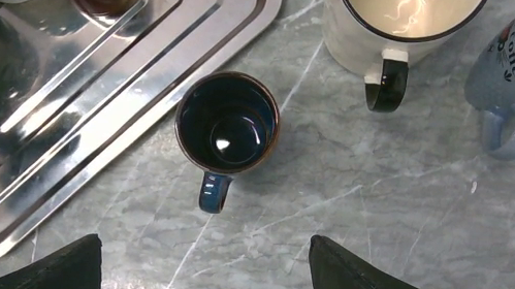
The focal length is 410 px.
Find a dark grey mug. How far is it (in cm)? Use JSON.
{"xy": [504, 86], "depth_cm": 24.3}
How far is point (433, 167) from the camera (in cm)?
30.8
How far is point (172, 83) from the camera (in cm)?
32.9
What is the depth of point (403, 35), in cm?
30.4
